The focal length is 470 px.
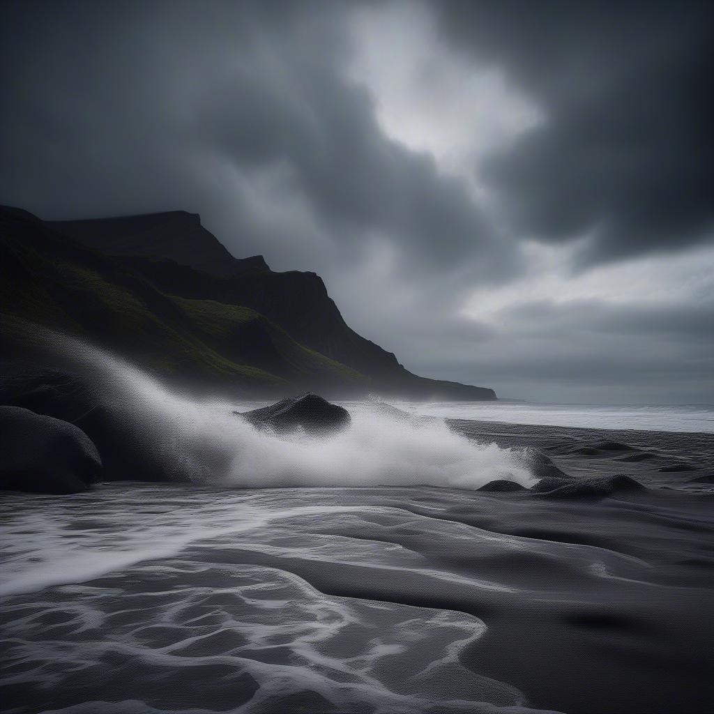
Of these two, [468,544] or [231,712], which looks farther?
[468,544]

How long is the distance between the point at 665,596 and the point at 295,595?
221cm

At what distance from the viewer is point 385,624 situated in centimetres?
241

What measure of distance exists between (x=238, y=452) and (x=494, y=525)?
5.23m

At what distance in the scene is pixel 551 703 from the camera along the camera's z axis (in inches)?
68.6

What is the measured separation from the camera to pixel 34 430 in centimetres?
709

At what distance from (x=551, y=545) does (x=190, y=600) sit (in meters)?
2.90

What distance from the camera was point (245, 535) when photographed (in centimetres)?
425

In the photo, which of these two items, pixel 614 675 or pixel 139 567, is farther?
pixel 139 567

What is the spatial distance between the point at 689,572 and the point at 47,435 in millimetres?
7979

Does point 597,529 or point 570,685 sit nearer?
point 570,685

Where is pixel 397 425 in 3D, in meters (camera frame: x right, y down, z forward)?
(0.94, 1.61, 10.98)

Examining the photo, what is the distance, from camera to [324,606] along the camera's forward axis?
2.64 m

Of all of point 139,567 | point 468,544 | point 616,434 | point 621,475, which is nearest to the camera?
point 139,567

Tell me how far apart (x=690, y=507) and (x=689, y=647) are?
452 cm

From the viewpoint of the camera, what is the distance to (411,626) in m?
2.39

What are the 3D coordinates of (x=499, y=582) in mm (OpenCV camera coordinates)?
(925, 1463, 3045)

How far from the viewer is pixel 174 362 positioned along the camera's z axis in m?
77.1

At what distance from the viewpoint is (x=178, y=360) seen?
258ft

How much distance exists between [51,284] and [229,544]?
301 feet

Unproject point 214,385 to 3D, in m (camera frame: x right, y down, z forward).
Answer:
(-22.92, 4.54, 75.44)

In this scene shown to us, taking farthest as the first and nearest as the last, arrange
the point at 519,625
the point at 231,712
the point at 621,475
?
the point at 621,475, the point at 519,625, the point at 231,712

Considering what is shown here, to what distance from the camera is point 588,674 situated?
6.32ft
